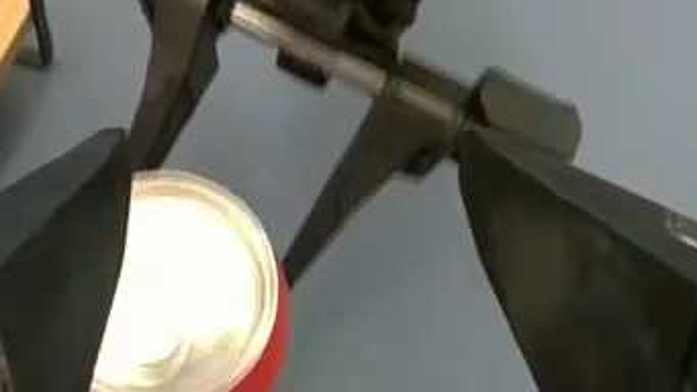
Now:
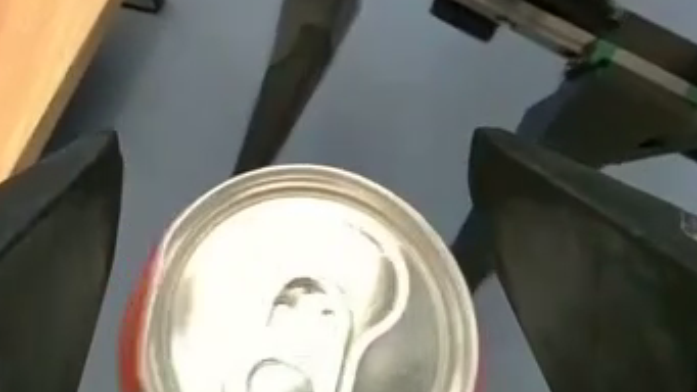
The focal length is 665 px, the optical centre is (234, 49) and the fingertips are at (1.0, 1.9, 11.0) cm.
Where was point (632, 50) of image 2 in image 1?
[415, 82]
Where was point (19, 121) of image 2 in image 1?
out of view
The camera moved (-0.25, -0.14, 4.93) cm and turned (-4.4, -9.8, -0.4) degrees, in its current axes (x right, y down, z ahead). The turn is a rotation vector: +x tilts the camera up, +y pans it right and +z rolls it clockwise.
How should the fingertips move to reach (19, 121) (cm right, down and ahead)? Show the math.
In image 1: out of view, so can't triangulate
Depth by eye ≈ 22.3 cm
Right of the camera = (x - centre x) · depth / focal length = (19 - 234) · 22.3 / 665 = -7.2 cm
Down from the camera = (y - centre y) · depth / focal length = (121 - 49) · 22.3 / 665 = 2.4 cm
Offset = (right, down, depth) - fingertips = (-7.2, 2.4, 22.3) - (1.0, 1.9, 11.0) = (-8.2, 0.5, 11.3) cm
Would the fingertips close on that exact spot? no
